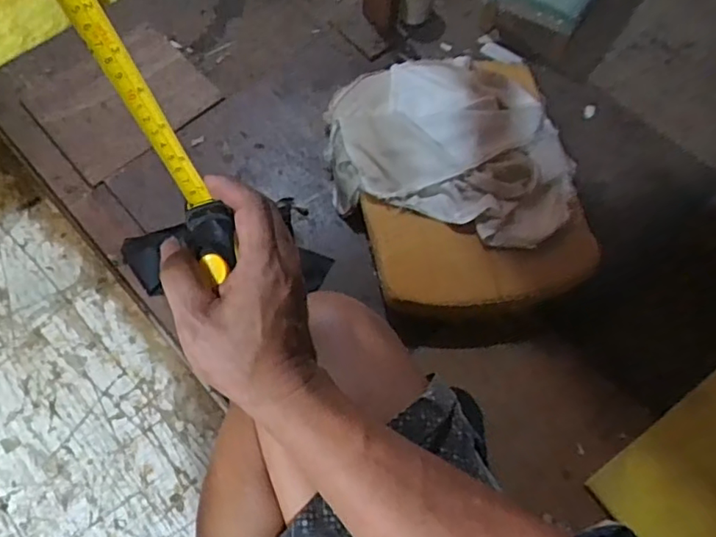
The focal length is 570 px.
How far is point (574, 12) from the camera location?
153.2 cm

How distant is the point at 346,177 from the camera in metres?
1.403

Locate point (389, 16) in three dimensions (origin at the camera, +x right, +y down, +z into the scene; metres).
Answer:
(0.087, -0.718, 1.629)

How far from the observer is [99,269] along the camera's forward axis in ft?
1.979

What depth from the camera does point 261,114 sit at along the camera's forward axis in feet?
5.105

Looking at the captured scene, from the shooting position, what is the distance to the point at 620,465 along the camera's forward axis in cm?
129.6

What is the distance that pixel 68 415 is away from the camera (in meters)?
0.543

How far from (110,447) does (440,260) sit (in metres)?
0.902

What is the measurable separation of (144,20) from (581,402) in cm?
154.5

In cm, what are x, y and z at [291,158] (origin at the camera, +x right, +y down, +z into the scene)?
(-17.7, -29.1, 149.3)

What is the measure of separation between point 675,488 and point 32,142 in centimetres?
176.3

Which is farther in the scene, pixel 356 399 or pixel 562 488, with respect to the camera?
pixel 562 488

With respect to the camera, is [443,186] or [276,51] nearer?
[443,186]

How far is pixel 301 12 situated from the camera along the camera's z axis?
5.595ft

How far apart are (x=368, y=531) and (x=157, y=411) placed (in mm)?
289

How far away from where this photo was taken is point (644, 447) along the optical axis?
1275 mm

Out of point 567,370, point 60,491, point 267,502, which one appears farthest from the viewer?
point 567,370

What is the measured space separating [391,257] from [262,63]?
2.399 feet

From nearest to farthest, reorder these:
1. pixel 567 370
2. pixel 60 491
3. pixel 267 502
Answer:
pixel 267 502 < pixel 60 491 < pixel 567 370

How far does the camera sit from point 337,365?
1.362 feet

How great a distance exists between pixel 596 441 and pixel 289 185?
2.997 feet

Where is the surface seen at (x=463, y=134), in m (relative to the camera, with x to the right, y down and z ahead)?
(0.248, -0.318, 1.378)

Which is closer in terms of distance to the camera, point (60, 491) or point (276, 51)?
point (60, 491)
